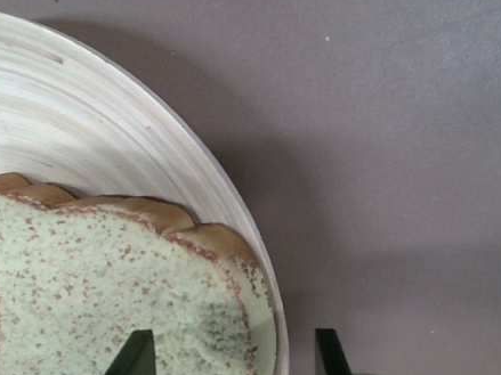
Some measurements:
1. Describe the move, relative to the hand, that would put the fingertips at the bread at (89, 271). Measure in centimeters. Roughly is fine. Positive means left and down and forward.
6, -2, 3
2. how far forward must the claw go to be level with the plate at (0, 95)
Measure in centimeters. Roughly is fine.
4
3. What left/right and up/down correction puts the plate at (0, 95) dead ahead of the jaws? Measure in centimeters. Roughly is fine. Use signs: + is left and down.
10, -10
